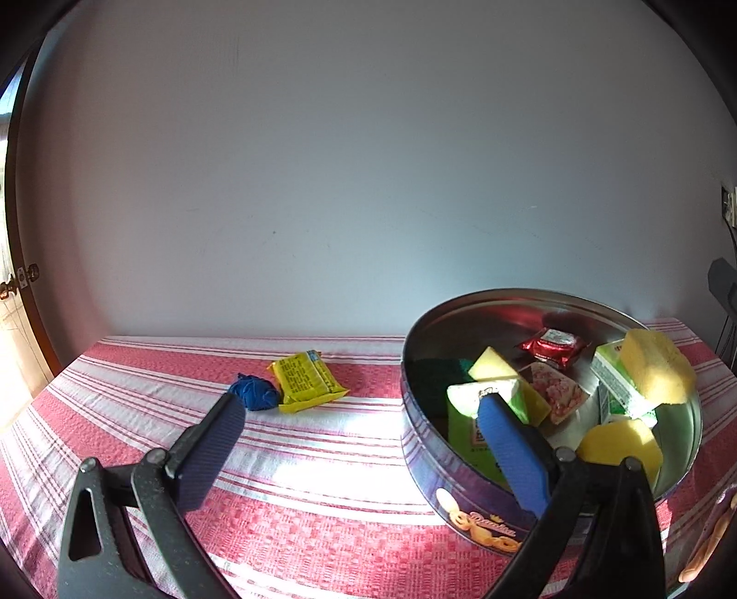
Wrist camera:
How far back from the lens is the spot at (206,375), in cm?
30 centimeters
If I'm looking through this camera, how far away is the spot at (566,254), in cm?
26 centimeters
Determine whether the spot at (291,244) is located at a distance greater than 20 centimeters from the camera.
yes
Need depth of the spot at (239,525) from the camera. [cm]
14 centimeters
